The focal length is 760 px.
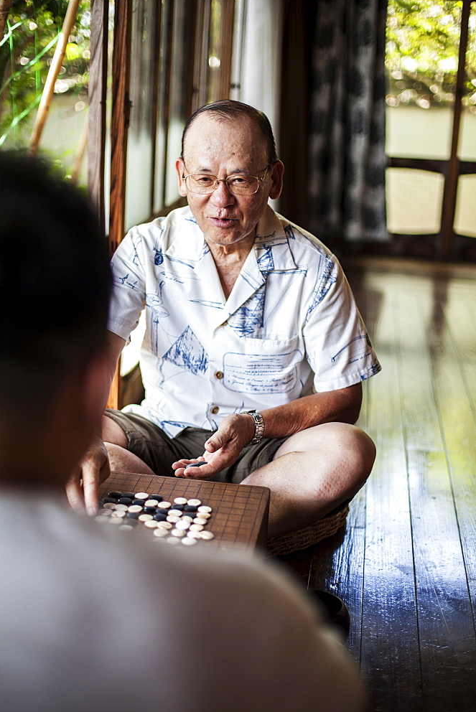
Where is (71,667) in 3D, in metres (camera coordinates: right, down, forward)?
(-0.12, 0.22, 0.53)

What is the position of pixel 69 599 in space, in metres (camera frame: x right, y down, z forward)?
(-0.12, 0.17, 0.54)

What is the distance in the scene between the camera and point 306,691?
610mm

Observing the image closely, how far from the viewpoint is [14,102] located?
1730 millimetres

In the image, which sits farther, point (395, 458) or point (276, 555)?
point (395, 458)

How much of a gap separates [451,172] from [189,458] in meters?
4.82

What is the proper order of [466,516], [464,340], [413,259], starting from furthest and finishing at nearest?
[413,259]
[464,340]
[466,516]

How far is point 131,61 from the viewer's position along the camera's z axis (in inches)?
99.4

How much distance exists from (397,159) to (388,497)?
14.6 ft

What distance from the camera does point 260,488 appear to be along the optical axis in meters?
1.39

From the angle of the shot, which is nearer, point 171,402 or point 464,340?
point 171,402

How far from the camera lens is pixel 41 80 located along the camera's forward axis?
185cm

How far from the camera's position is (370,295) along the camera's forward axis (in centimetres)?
492

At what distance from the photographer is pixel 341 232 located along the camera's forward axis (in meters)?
6.29

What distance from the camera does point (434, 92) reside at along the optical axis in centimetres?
594

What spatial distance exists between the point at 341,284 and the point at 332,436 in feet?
1.23

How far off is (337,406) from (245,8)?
4.15m

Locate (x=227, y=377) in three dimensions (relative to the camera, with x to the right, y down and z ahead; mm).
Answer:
(-25, 54, 1878)

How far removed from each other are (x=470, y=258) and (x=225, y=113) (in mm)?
4817

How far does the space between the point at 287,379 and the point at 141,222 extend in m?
1.38

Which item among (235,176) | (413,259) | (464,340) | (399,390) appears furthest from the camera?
(413,259)

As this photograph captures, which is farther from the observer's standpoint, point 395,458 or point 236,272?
point 395,458

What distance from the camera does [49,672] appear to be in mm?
531
